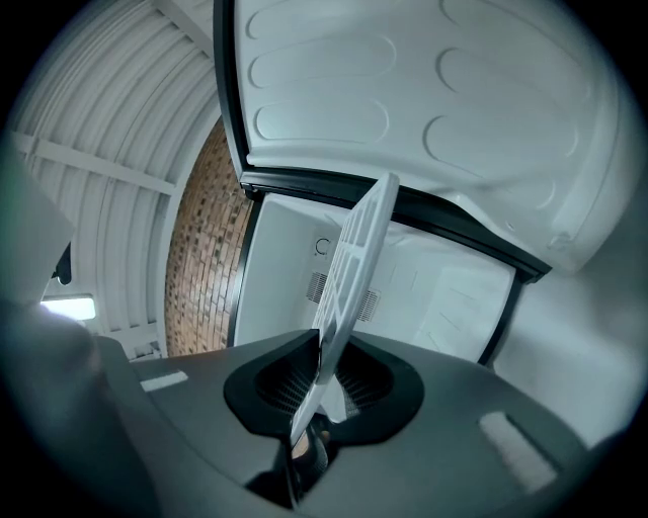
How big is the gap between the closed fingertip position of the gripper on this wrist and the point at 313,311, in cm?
34.9

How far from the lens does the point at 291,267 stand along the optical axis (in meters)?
0.37

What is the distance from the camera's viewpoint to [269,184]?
17.8 centimetres

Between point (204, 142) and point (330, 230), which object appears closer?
point (330, 230)

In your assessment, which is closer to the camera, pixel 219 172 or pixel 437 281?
pixel 437 281

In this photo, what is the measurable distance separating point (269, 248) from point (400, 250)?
0.31 m

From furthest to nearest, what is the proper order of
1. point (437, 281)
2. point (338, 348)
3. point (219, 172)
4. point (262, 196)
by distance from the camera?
point (219, 172) → point (437, 281) → point (262, 196) → point (338, 348)

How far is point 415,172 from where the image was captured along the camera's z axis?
10.3cm

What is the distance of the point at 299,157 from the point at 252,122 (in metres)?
0.08

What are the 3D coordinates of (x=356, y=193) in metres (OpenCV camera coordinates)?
(0.030, -0.061, 0.140)

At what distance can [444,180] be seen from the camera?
0.315 ft

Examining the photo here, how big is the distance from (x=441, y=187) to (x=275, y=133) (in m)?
0.17

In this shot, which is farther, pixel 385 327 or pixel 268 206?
pixel 385 327

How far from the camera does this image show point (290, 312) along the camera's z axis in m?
0.43

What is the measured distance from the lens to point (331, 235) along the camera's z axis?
422mm

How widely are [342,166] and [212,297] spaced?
0.98 meters

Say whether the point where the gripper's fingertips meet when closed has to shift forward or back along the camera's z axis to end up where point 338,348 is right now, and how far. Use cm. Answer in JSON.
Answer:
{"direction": "back", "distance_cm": 1.9}

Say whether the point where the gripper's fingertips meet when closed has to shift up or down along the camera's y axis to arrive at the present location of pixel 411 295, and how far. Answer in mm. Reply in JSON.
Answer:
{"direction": "down", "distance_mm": 50}

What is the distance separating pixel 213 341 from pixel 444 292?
1167 millimetres

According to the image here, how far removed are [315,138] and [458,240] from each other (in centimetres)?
20.0

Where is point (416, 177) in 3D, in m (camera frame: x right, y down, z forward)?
(0.073, -0.064, 0.104)

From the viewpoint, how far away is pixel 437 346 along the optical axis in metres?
0.25

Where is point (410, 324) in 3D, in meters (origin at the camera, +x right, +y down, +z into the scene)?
(0.226, 0.182, 0.358)

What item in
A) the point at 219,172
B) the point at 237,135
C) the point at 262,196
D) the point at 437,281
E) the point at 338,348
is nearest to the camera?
the point at 338,348

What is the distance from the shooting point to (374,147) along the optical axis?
0.11m

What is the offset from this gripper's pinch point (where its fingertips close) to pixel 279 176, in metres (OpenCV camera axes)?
(-0.047, -0.147, 0.057)

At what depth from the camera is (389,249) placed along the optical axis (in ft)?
1.24
